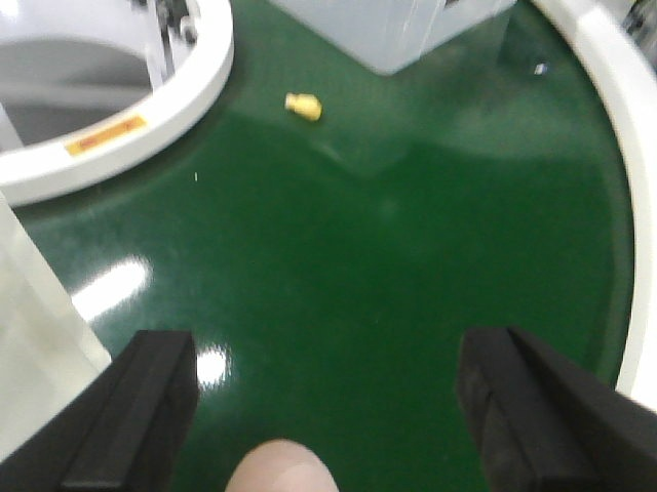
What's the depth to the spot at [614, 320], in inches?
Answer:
Depth: 19.9 in.
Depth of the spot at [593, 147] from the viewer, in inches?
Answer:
Estimated at 25.7 in.
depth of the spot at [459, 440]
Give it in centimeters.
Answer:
Roughly 41.8 cm.
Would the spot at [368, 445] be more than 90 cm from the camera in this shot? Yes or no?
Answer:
No.
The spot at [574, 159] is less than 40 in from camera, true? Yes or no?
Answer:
Yes.
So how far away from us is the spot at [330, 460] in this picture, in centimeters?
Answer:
It's roughly 39.4 cm from the lens.
